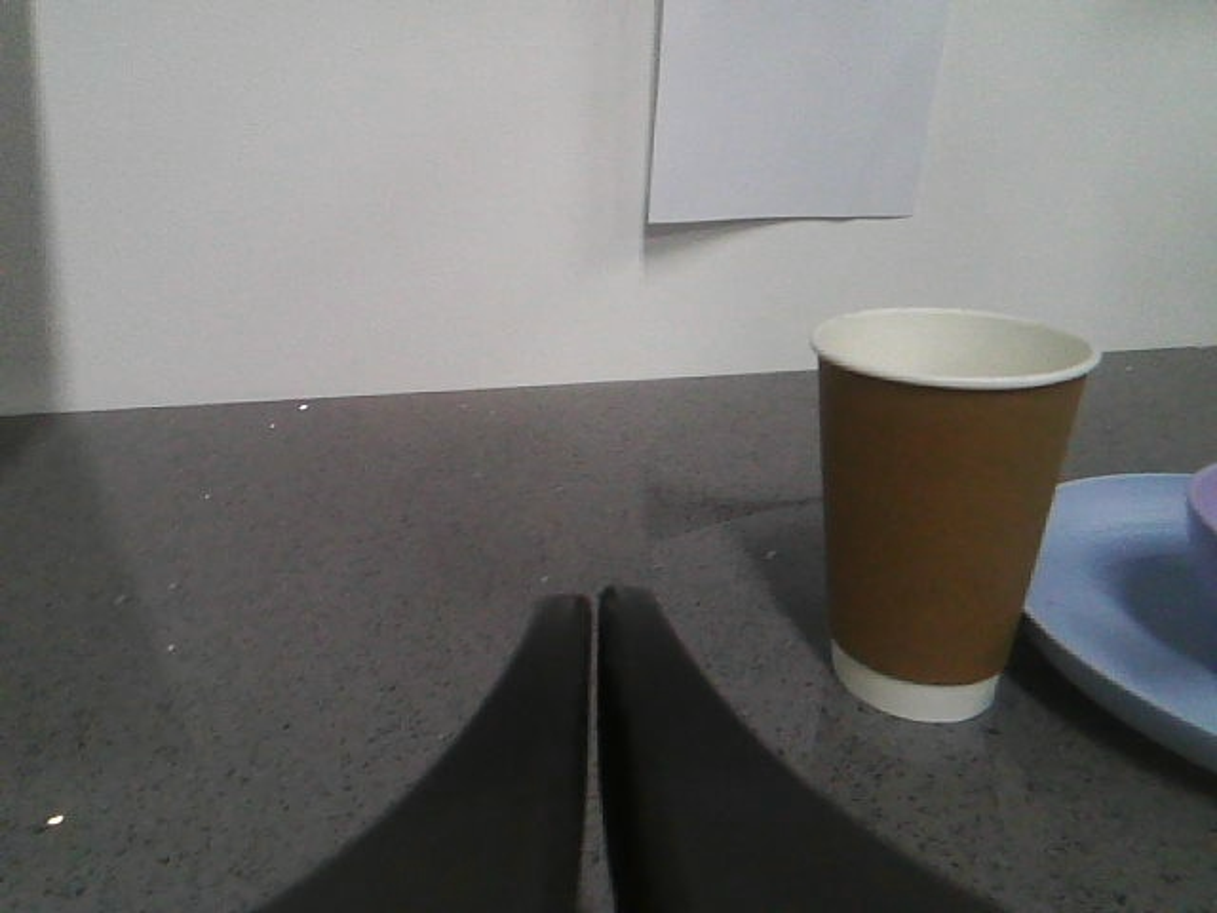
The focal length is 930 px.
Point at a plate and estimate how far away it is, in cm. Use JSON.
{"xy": [1122, 609], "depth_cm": 36.5}
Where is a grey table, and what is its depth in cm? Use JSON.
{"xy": [288, 573], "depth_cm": 40.4}
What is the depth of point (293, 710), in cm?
31.9
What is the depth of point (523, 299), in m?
0.659
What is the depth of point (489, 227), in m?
0.638
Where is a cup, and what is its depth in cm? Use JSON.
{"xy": [946, 516], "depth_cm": 28.9}
